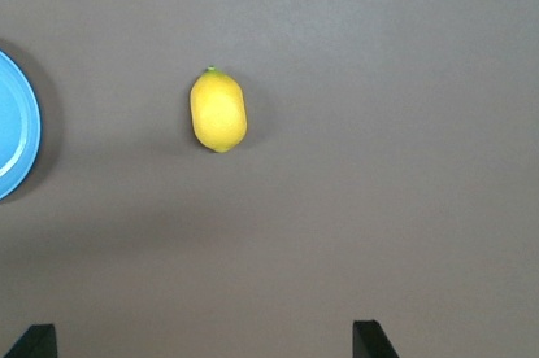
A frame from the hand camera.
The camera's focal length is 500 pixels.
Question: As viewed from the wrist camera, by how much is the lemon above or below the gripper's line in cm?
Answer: Approximately 5.4 cm up.

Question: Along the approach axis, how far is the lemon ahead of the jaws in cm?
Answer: 36.0 cm more.

